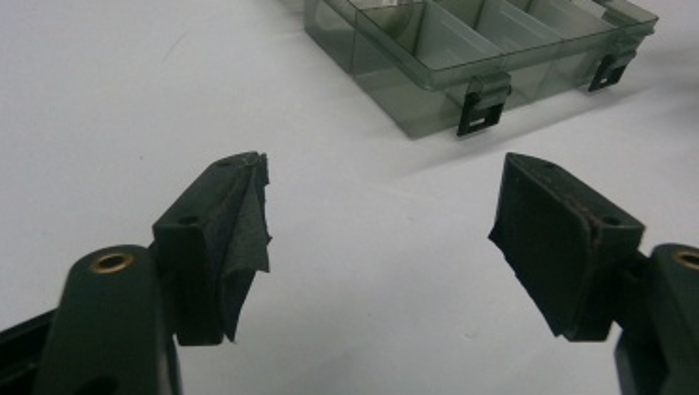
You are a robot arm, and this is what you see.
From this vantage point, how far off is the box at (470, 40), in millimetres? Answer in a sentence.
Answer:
Along the camera's viewing axis, the box at (470, 40) is 217 millimeters out.
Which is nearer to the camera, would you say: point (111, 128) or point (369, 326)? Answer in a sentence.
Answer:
When point (111, 128) and point (369, 326) are compared by distance to the camera, the closer is point (369, 326).
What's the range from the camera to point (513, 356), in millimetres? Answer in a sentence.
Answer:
By my estimate, point (513, 356) is 141 millimeters from the camera.
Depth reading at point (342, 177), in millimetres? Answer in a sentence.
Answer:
Point (342, 177) sits 190 millimeters from the camera.
